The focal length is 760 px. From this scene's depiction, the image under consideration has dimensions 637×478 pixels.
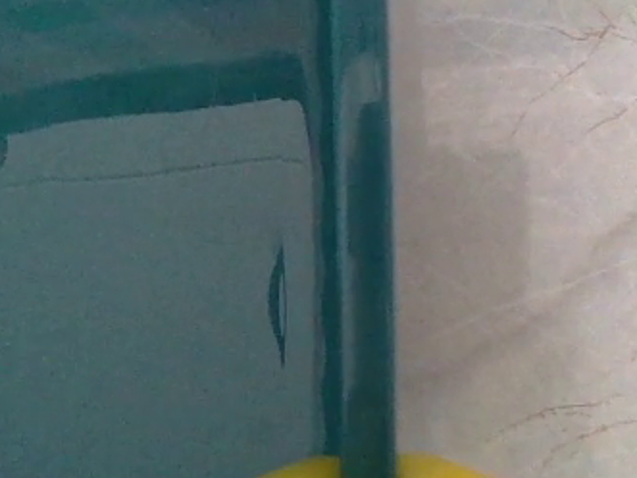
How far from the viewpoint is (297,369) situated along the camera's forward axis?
142 millimetres

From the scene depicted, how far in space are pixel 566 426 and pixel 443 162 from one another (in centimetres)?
5.4

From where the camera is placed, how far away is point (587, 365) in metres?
0.138

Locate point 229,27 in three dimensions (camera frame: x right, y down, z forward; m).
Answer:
(-0.016, -0.039, 0.139)

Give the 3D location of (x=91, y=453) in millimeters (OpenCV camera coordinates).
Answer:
(-44, 41, 150)

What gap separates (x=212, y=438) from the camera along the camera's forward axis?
0.477ft

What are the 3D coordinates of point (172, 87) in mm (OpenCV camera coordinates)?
(-27, -28, 142)

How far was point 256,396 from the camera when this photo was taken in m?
0.144

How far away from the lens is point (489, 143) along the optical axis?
0.139 metres

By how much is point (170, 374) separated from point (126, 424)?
13 millimetres

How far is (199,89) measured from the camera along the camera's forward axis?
5.56 inches

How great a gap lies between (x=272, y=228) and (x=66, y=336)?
0.151 ft

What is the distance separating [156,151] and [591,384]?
92 mm

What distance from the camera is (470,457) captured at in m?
0.142

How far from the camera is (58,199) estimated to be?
148mm

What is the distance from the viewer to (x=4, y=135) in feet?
0.487

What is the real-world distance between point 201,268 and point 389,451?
0.238ft
